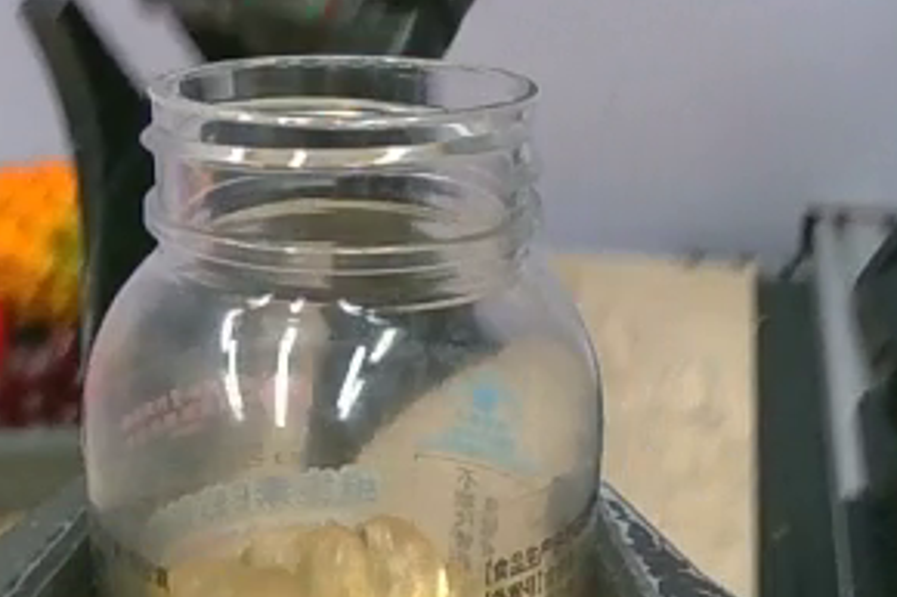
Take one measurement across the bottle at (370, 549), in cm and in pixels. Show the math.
Real size ≈ 4.6 cm
Opposite edges: (100, 549), (586, 549)
Size in pixels = 586 − 100 = 486 px
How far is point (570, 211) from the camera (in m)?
0.811
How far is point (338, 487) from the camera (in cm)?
10.3
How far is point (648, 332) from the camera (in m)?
0.695
